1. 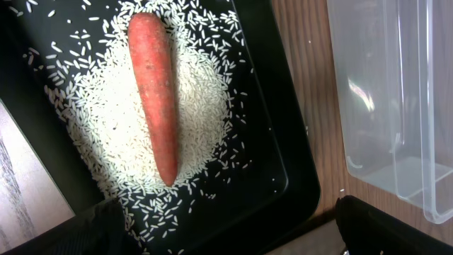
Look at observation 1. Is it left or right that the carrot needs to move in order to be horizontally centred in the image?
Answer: right
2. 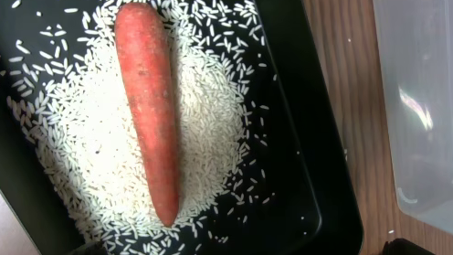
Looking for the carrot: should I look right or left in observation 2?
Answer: left
